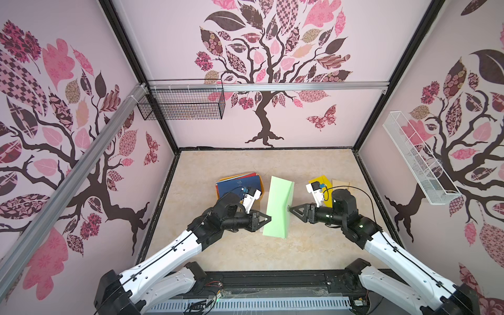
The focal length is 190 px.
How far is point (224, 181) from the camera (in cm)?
98.8
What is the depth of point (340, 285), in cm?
73.9
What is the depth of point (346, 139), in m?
1.245
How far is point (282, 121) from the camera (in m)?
1.143
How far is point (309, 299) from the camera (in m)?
0.723
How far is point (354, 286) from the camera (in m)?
0.665
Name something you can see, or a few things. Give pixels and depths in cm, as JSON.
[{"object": "white wire shelf", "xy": [411, 150], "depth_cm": 84.0}, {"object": "white cable duct", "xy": [307, 303], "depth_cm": 71.5}, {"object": "black wire basket", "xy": [152, 106], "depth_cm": 100.0}]
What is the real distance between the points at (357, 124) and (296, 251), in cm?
82.5
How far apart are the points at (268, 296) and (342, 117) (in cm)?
98.5
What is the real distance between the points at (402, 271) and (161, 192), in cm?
110.6
